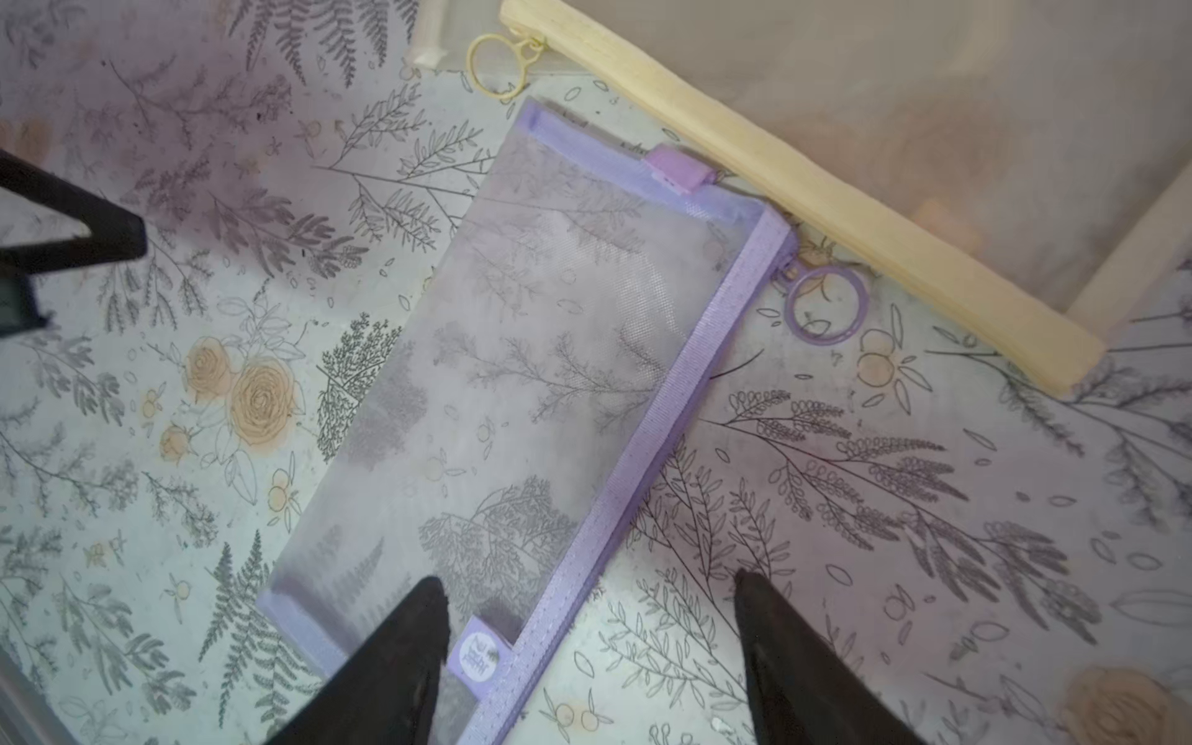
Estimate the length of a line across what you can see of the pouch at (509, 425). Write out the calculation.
Real span ≈ 12.2 cm
Edge pixels: (387, 359), (642, 497)
Apparent span = √((642 − 387)² + (497 − 359)²) = 290 px
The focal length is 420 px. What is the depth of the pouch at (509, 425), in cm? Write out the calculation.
Distance from the camera = focal length × real span / apparent span = 420 × 12.2 / 290 = 17.7 cm
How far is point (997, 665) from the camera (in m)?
0.121
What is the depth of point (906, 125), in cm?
14.5
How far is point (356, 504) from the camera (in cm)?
18.1
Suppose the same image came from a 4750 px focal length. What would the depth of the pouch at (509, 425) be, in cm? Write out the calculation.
Distance from the camera = focal length × real span / apparent span = 4750 × 12.2 / 290 = 199.8 cm
